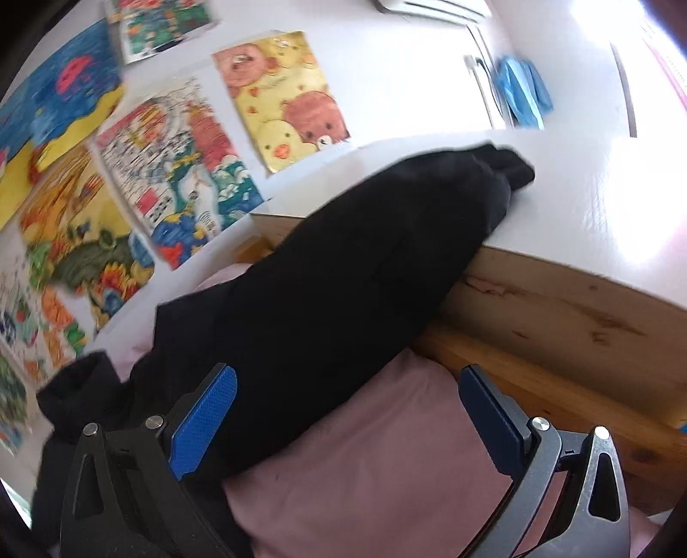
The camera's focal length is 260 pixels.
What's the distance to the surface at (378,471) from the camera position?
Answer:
155 millimeters
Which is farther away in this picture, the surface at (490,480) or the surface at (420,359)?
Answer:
the surface at (420,359)
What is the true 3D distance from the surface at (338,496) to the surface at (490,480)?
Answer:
109 millimeters
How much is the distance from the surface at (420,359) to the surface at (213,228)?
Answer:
472 millimeters
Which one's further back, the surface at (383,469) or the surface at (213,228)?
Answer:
the surface at (213,228)
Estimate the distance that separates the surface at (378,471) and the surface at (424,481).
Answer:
34 millimeters
